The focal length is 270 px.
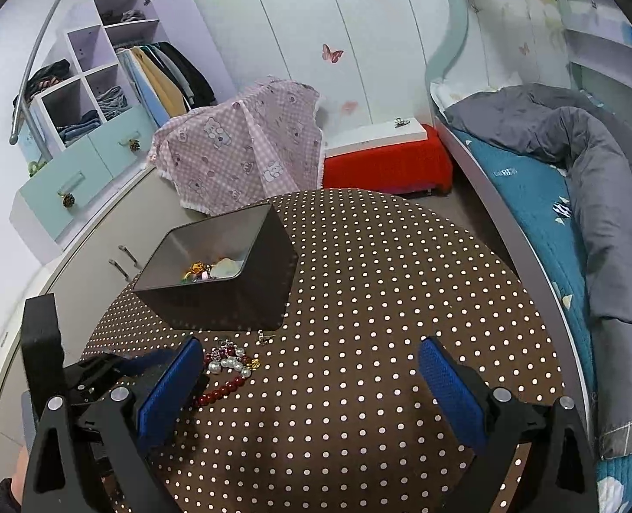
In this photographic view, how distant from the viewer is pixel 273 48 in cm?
118.5

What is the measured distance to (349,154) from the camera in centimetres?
130.8

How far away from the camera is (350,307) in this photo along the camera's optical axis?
0.213 meters

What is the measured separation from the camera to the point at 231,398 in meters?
0.182

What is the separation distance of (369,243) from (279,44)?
1525 mm

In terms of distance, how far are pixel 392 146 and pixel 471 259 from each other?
1201 mm

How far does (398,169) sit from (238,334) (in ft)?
4.227

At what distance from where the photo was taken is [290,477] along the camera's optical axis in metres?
0.126

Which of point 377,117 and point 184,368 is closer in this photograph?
point 184,368

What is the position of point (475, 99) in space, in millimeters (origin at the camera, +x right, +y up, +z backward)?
(787, 777, -979)

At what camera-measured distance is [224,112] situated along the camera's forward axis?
2.734 feet

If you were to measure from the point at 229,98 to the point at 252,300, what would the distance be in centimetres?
158.4

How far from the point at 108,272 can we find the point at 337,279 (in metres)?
0.849

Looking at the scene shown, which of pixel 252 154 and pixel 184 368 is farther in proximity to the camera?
pixel 252 154

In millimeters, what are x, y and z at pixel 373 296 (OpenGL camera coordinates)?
(47, -33, -214)

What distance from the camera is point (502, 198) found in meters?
0.670

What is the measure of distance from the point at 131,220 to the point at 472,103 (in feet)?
5.123

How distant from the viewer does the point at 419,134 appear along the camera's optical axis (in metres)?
1.190

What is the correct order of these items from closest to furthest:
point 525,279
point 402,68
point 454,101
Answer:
point 525,279
point 454,101
point 402,68

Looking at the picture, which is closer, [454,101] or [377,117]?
[454,101]

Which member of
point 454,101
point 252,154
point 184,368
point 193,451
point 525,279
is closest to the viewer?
point 184,368

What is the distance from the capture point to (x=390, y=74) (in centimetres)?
122.9

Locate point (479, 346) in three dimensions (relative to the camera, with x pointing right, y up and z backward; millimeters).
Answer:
(113, -61, -152)
